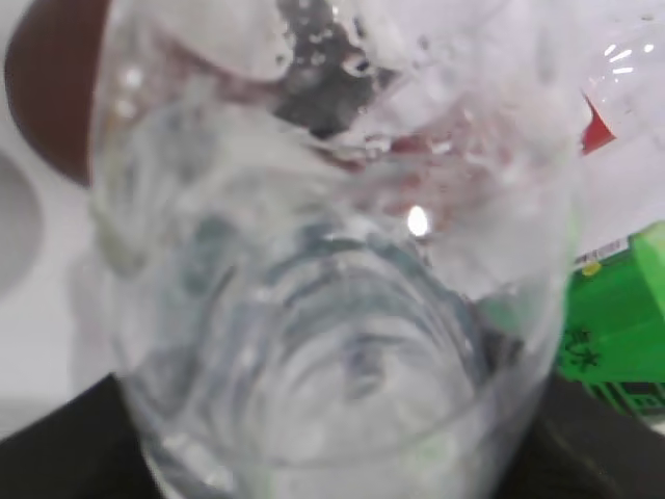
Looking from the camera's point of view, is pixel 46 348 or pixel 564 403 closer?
pixel 564 403

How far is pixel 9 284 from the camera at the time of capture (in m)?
0.167

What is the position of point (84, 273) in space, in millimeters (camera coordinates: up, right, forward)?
(-16, -90, 186)

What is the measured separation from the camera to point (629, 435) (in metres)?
0.067

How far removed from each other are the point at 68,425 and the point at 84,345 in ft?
0.362

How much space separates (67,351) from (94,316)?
16mm

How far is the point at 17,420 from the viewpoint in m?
0.144

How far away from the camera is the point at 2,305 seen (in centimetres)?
16.2

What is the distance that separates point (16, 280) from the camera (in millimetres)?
169

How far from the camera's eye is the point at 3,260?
17.0cm

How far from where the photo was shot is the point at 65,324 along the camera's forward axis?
17.1cm

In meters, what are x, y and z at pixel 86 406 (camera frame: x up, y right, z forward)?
(-0.026, -0.036, 0.075)

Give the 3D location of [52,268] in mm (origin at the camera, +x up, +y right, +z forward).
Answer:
(-13, -99, 180)

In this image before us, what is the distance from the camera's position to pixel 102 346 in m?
0.174

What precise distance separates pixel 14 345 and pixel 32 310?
0.014m

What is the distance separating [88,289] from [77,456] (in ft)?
0.431

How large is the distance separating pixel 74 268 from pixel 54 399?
0.049 m

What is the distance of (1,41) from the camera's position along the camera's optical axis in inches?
8.41

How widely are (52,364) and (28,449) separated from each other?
0.107 m
